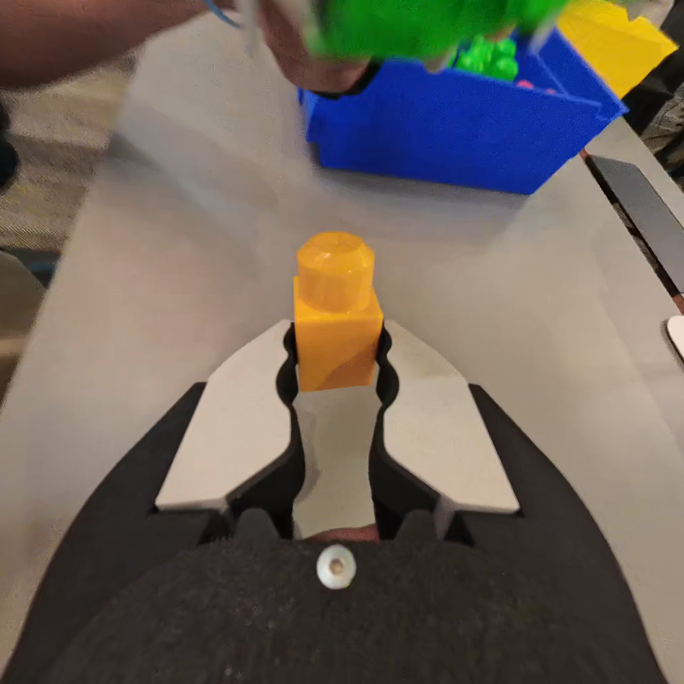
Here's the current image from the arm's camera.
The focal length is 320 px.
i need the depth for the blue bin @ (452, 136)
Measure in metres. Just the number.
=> 0.311
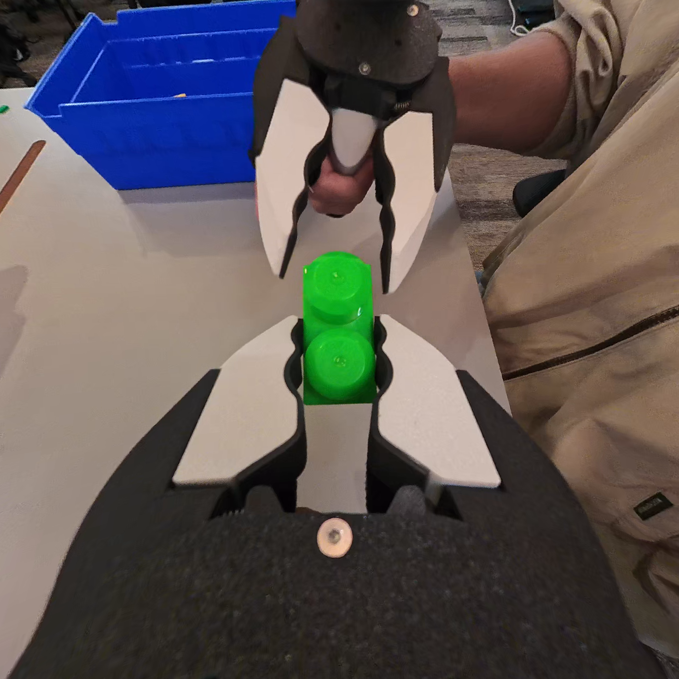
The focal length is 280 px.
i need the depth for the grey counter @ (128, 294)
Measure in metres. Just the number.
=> 0.308
